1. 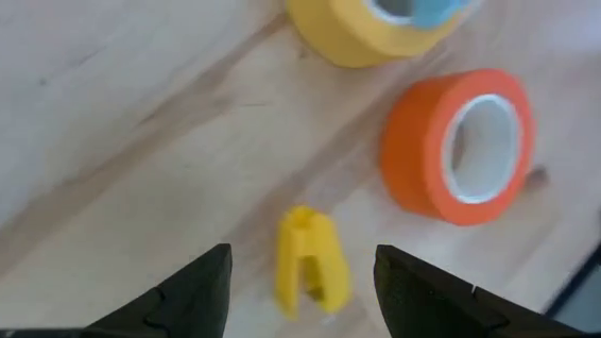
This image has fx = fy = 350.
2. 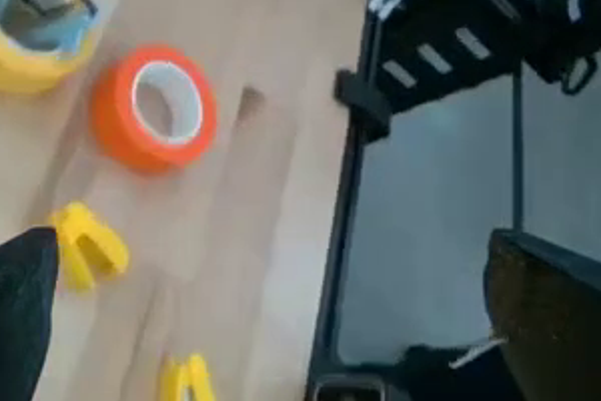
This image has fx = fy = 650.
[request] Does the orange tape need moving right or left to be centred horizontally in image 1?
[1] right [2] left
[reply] 2
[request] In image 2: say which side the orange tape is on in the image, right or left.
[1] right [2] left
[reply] 2
